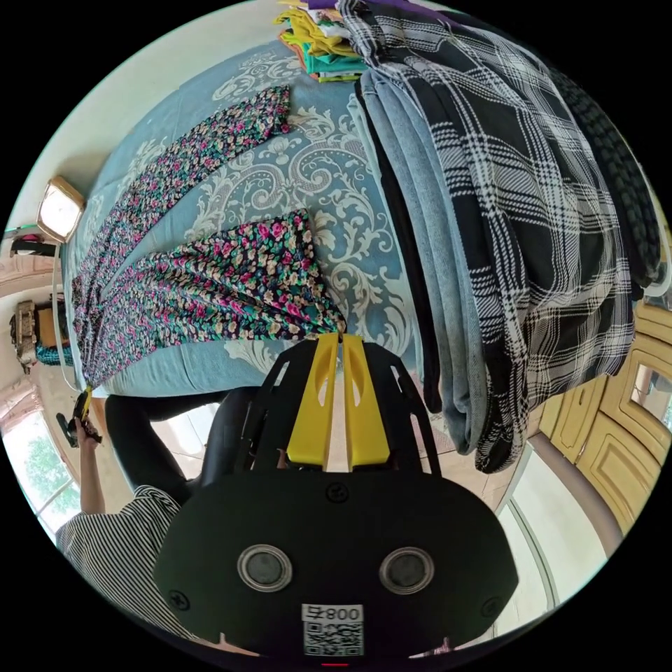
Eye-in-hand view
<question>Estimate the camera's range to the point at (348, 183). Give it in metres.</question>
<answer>It's about 0.200 m away.</answer>
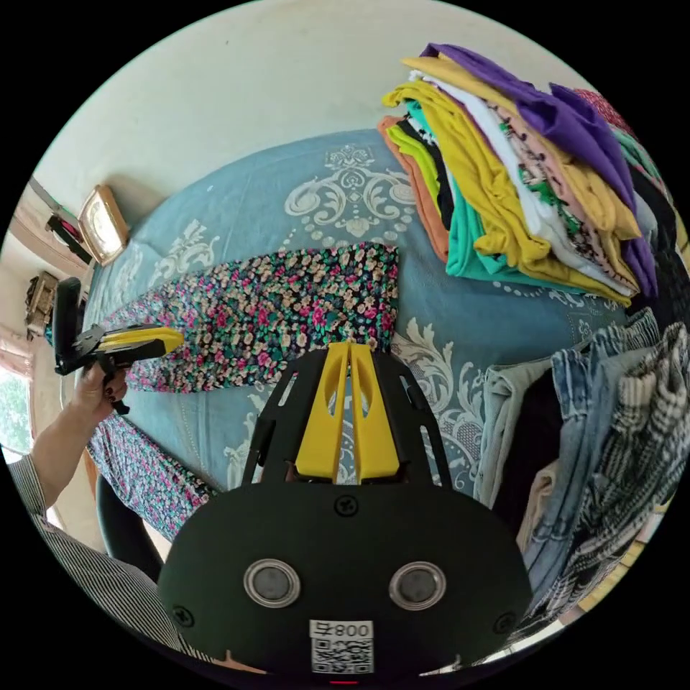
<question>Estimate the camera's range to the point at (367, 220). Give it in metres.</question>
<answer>It's about 0.262 m away.</answer>
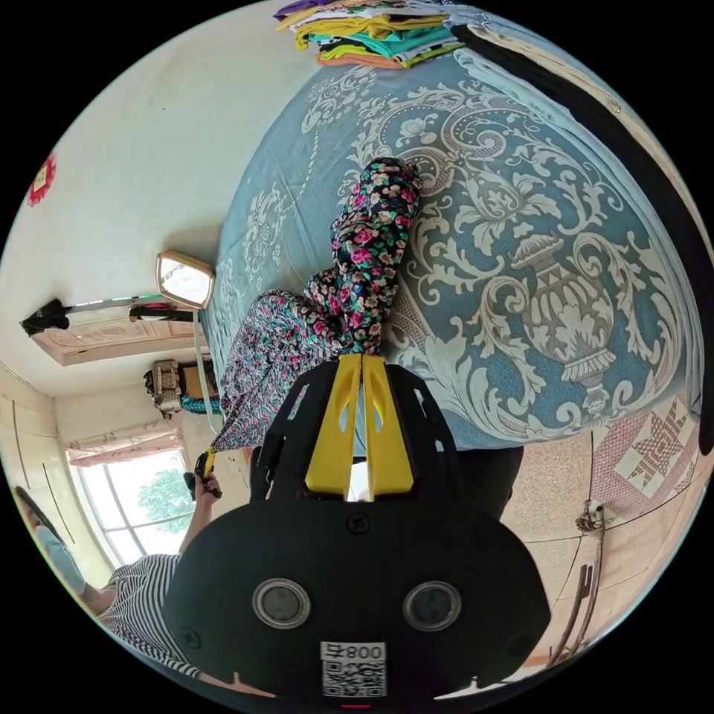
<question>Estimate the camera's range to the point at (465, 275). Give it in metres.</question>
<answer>It's about 0.153 m away.</answer>
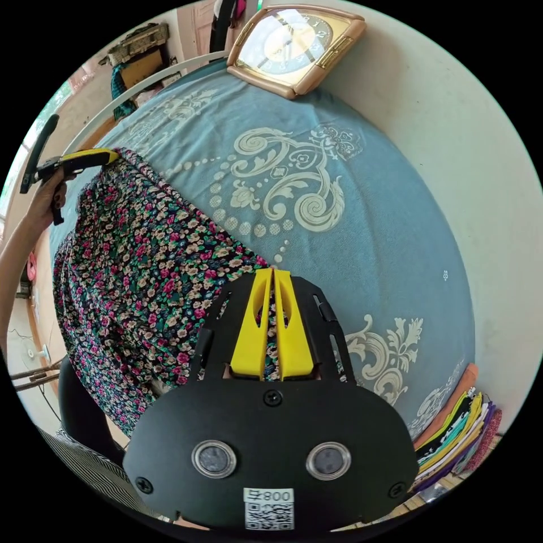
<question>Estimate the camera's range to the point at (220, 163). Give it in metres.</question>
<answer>It's about 0.236 m away.</answer>
